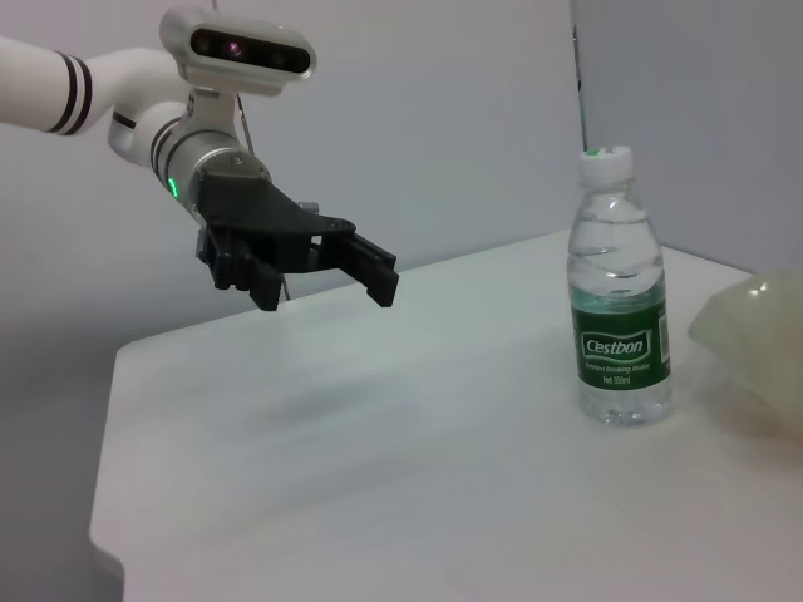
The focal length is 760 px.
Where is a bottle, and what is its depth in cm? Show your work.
Location: (616, 302)
Edges: (606, 149), (627, 424)
Span in pixels = sqrt((627 - 606)^2 + (424 - 149)^2) = 276 px
Real span: about 18.2 cm
Depth = focal length * real span / span in pixels = 760 * 18.2 / 276 = 50.1 cm
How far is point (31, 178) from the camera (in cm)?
78.6
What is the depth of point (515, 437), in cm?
51.8
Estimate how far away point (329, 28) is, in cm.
82.7
